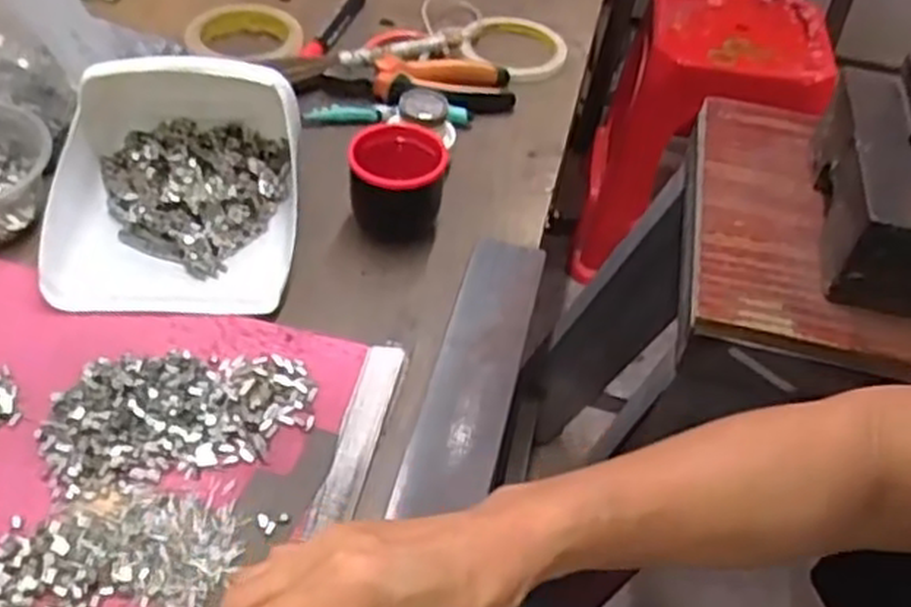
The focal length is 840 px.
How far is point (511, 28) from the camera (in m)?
0.763
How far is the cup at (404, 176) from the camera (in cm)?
58.1
